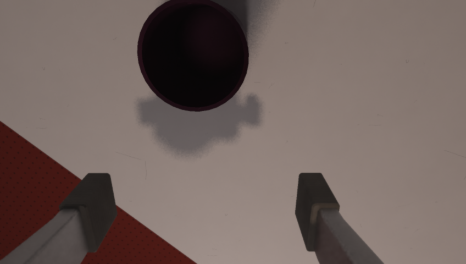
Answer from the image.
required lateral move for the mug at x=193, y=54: left
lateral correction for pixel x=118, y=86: left
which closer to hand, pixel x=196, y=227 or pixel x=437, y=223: pixel x=196, y=227
